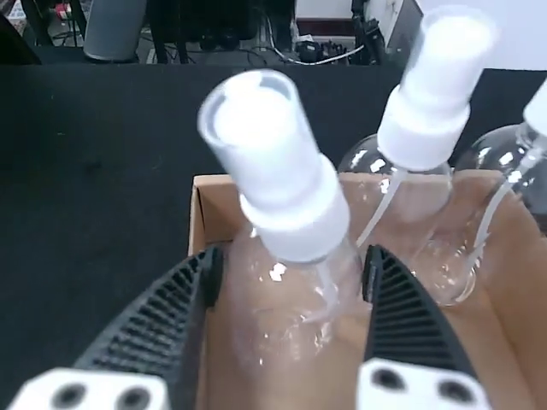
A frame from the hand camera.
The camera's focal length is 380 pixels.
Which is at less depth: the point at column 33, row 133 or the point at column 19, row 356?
point at column 19, row 356
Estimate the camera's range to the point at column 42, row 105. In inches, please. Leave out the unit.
11.1
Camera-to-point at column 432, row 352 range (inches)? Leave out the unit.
3.4
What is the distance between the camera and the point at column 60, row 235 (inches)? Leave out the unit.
8.7
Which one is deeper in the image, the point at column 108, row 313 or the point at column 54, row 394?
point at column 108, row 313
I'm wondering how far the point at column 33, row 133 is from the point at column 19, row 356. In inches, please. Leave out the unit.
6.0
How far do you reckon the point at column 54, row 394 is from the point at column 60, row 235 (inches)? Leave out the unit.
6.9
